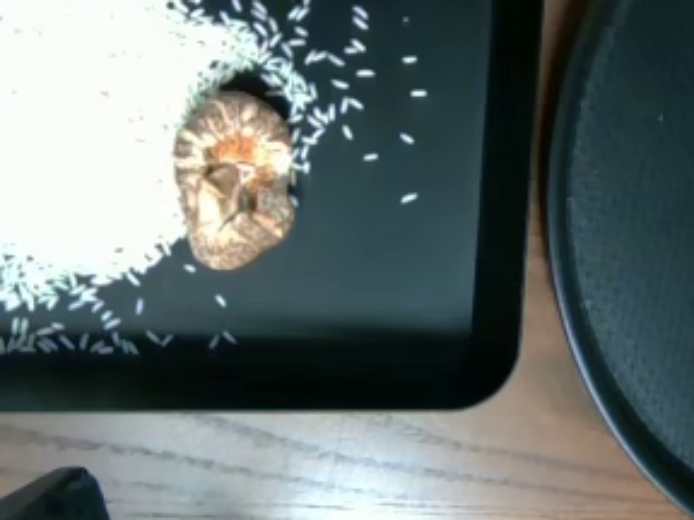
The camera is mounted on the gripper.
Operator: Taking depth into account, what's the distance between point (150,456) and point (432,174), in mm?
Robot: 159
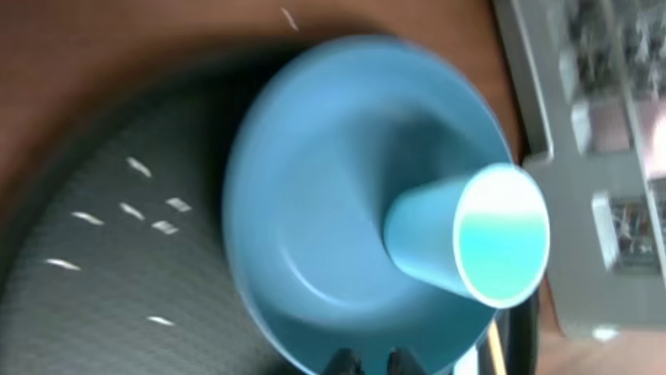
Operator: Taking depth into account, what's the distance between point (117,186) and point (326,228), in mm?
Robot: 121
